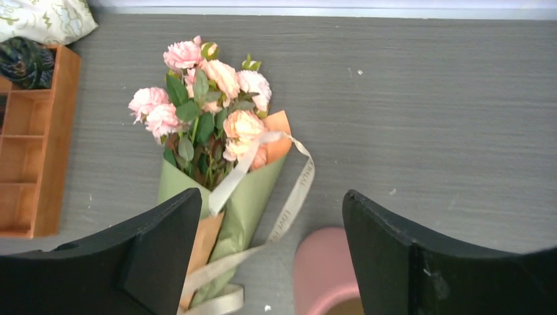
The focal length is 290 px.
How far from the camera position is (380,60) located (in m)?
0.491

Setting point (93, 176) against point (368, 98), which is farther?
point (93, 176)

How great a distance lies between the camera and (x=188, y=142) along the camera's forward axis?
0.432m

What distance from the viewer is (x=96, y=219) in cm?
50.5

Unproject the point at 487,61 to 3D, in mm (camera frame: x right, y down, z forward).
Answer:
(355, -167, 470)

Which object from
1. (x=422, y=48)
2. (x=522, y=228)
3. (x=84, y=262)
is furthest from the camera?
(x=422, y=48)

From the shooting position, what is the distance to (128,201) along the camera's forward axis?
1.650 feet

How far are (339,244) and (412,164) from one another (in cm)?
21.8

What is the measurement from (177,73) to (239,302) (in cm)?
38.4

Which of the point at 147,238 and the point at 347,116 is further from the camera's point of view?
the point at 347,116

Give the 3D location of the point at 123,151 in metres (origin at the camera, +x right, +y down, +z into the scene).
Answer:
(-0.277, -0.018, 0.518)

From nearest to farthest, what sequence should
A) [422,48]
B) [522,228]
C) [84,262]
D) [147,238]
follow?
[84,262] < [147,238] < [522,228] < [422,48]

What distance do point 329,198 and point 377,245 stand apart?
371 millimetres

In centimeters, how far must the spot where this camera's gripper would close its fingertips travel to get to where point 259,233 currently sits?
33.4

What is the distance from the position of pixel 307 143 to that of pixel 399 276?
40.5cm

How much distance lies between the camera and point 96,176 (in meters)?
0.518

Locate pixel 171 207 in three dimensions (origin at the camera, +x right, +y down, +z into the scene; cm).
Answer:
(-4.1, 1.8, 11.3)

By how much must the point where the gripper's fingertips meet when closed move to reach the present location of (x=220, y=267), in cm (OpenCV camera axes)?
(-7.8, 14.0, 27.1)

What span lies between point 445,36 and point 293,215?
1.324ft

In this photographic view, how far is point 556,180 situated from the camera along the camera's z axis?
431mm

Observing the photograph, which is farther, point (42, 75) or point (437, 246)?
point (42, 75)

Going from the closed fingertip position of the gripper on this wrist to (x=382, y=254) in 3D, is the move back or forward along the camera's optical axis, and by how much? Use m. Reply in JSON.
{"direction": "back", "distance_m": 0.054}

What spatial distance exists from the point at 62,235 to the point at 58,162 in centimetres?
13.3

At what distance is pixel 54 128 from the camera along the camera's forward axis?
1.639 ft

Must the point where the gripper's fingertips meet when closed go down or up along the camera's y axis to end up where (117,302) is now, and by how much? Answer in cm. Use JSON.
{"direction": "down", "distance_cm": 1.8}

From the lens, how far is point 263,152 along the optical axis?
0.442 m

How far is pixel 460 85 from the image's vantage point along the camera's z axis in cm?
46.9
